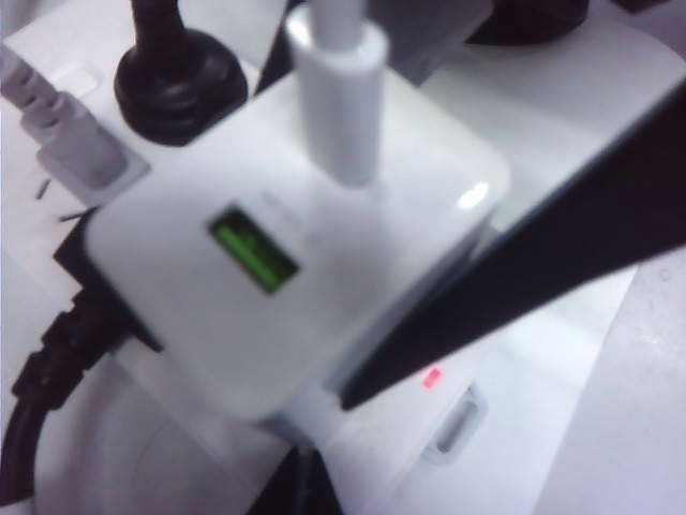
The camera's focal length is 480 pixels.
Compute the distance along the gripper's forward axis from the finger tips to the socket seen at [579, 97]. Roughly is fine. 15 cm
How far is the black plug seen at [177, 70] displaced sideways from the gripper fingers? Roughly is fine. left: 4 cm
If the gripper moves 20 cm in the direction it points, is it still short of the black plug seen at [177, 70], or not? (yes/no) no
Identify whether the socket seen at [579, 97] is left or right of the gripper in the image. right
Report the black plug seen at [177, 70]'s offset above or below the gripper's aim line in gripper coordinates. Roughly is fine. up: 6 cm
